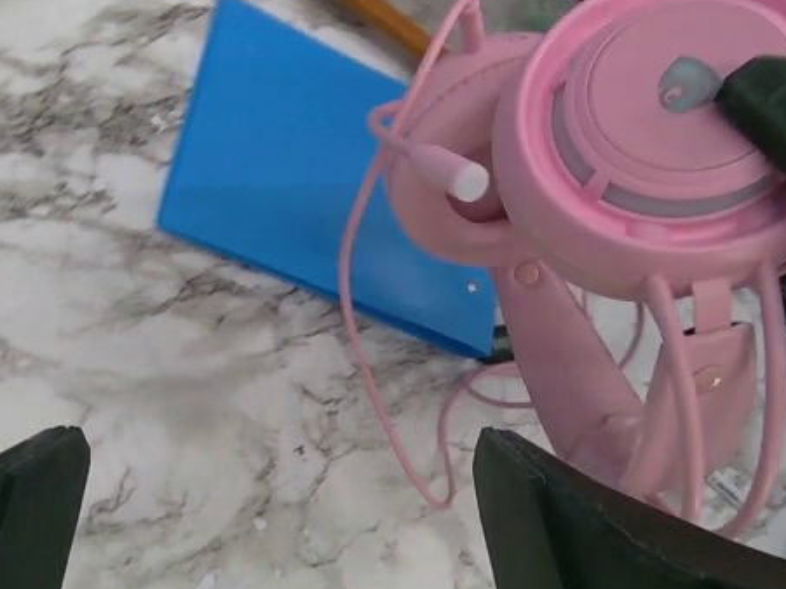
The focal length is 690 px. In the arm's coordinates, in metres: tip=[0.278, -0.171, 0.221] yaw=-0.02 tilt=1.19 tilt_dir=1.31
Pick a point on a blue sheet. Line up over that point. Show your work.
Blue sheet: at (305, 159)
Going straight down, the gripper lands at: (69, 492)
Gap right in the image ≈ 0.116 m
Gap up in the image ≈ 0.197 m
Image right, in the arm's axes = (cos(yaw), sin(yaw)) = (cos(-0.02), sin(-0.02)) = (1.000, -0.020)
Image up, in the arm's axes = (-sin(yaw), cos(yaw)) = (0.020, 1.000)
Move = gap right · image right + gap up · image up = 0.116 · (1.000, -0.020) + 0.197 · (0.020, 1.000) = (0.120, 0.195) m
Target = tip + move = (0.278, -0.171) + (0.120, 0.195) = (0.398, 0.024) m
Length of the move = √(0.120² + 0.195²) = 0.229 m
Lined up already (within 0.02 m)? 0.229 ≥ 0.02, so no
